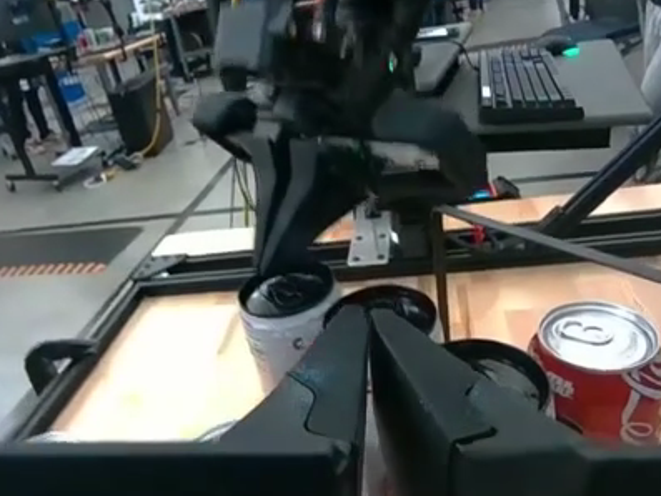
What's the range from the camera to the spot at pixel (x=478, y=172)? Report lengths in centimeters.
27.1 centimeters
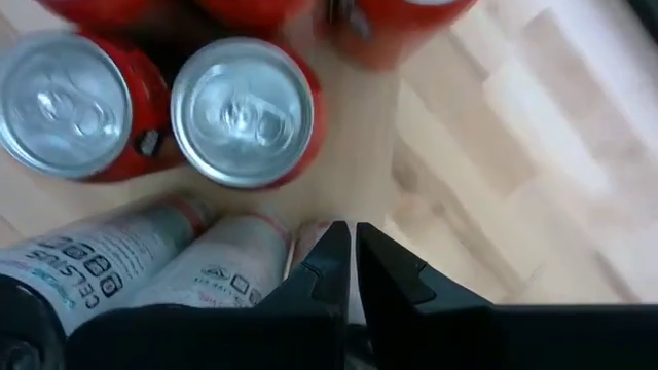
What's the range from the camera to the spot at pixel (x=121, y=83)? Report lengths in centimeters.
12.5 centimeters
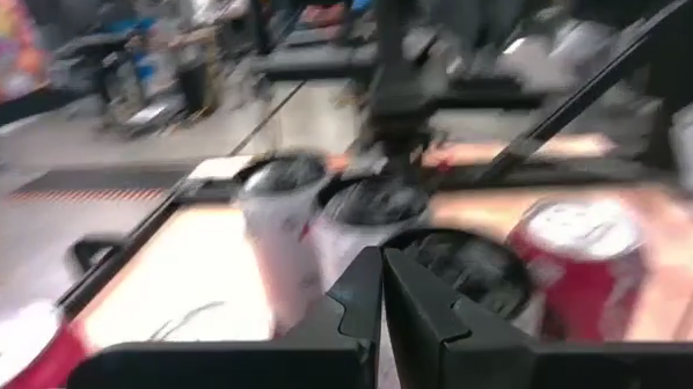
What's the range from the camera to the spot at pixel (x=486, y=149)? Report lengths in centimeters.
66.5 centimeters
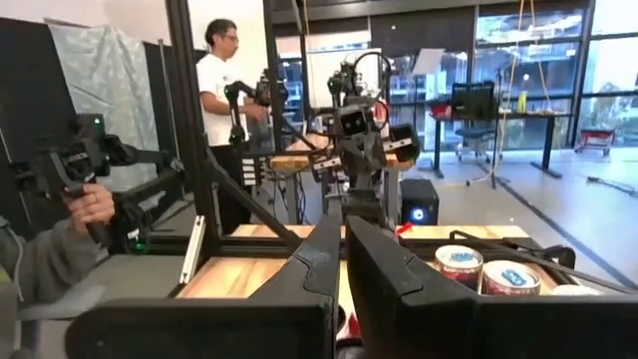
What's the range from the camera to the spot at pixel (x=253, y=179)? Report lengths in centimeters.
215.6 centimeters
